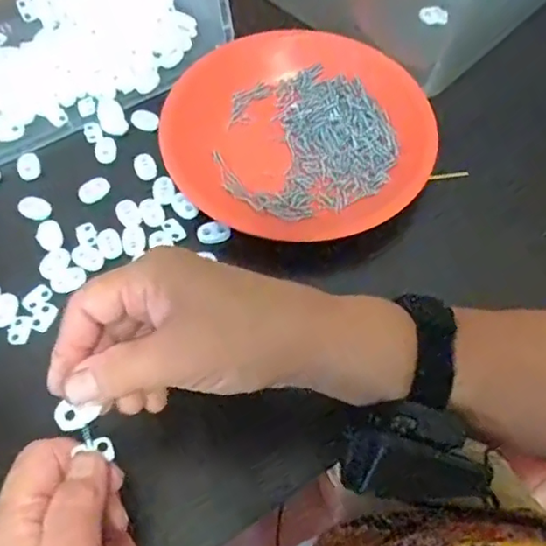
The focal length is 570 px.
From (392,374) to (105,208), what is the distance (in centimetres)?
24.3

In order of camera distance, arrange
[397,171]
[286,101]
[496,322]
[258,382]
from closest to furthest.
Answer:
1. [258,382]
2. [496,322]
3. [397,171]
4. [286,101]

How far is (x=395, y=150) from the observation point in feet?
1.363

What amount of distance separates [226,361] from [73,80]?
30.4 cm

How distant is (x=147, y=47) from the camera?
46.0 centimetres

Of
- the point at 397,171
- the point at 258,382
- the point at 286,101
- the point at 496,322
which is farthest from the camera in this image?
the point at 286,101

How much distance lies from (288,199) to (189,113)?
0.099m

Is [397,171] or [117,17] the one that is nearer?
[397,171]

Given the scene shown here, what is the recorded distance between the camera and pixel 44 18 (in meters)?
0.488

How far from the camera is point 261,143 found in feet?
1.405

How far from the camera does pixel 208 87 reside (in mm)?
431

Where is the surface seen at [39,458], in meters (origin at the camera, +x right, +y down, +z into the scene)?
(-0.104, 0.083, 0.253)

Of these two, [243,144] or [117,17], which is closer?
[243,144]

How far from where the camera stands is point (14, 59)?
0.453 m

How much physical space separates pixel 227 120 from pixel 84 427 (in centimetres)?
26.5

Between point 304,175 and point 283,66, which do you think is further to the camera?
point 283,66

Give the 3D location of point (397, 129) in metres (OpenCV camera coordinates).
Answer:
(0.093, -0.108, 0.425)

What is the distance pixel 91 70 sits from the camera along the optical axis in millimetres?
448

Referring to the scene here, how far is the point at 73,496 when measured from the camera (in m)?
0.233

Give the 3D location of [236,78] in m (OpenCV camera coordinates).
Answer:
(-0.029, -0.153, 0.446)

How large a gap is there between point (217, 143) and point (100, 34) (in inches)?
5.94

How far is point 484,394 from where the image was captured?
0.323 meters

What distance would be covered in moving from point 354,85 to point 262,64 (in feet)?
0.248
